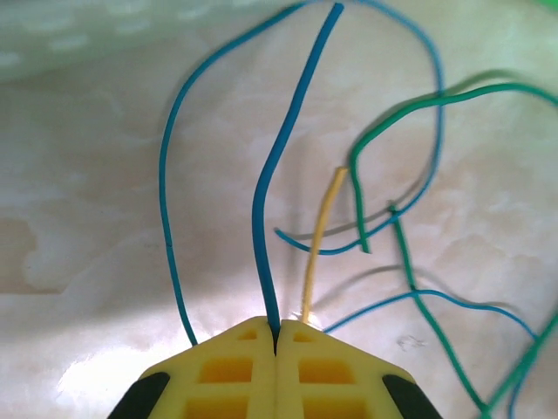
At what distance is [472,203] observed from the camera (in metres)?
0.148

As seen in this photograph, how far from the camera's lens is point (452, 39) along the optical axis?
133mm

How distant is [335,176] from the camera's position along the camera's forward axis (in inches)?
4.97

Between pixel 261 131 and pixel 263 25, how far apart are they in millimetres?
34

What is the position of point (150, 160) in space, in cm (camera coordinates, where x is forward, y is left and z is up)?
(10.7, 3.8, 1.6)

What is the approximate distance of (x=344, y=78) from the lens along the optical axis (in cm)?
12.2

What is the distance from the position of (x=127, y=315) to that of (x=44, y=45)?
8.3 cm

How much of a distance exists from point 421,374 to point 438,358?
0.011 metres

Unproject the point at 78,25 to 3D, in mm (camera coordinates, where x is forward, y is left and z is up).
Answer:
(96, 55, 53)

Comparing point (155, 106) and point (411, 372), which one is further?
point (411, 372)

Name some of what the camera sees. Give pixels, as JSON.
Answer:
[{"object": "yellow cable", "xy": [321, 228]}, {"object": "green cable", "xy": [409, 270]}, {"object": "thick-looking blue cable", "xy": [264, 179]}]

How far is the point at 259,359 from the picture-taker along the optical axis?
0.069m

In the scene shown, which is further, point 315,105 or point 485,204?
point 485,204

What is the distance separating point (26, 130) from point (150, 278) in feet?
0.183

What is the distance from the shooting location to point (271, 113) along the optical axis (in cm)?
11.6

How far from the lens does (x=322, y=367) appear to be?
0.235 ft

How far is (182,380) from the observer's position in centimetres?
6.1

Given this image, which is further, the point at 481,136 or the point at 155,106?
the point at 481,136
